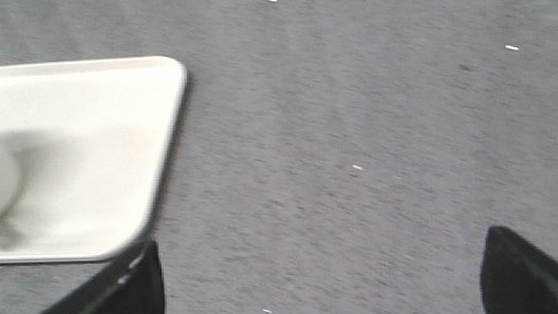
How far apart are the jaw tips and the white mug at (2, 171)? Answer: ~37.4 centimetres.
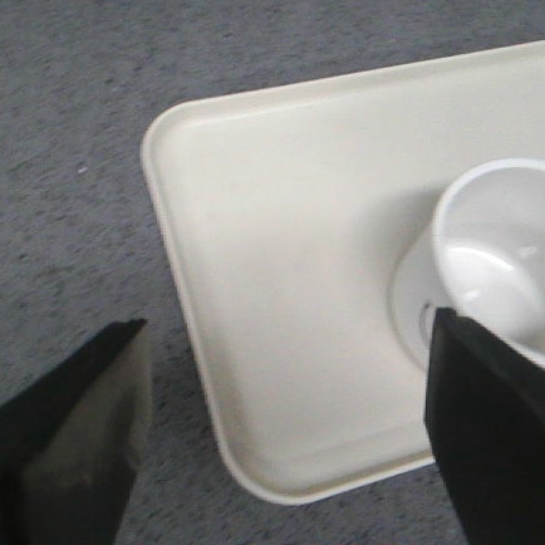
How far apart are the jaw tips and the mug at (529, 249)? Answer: ~23.9 centimetres.
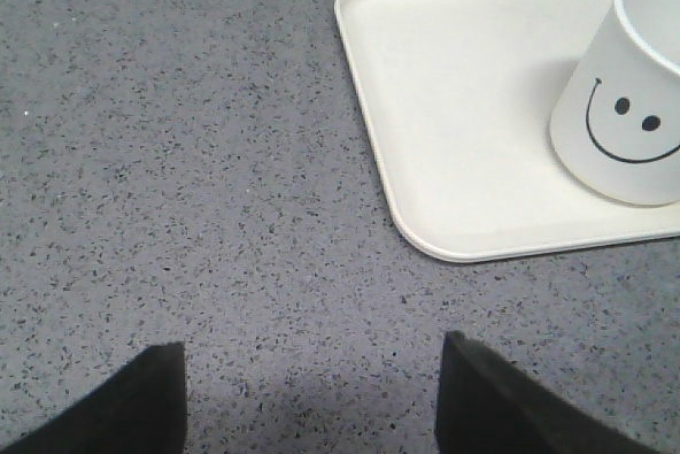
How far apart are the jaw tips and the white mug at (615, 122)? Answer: ~23.3 centimetres.
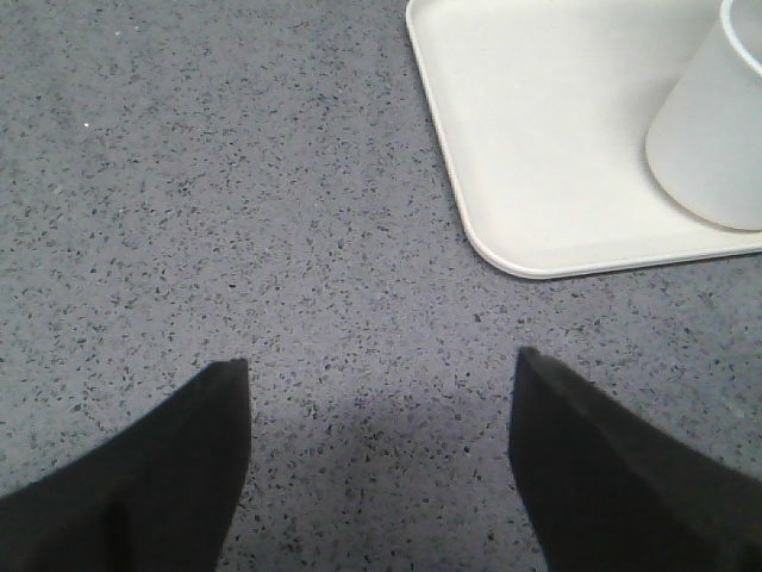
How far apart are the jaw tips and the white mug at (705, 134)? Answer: ~23.1 centimetres.
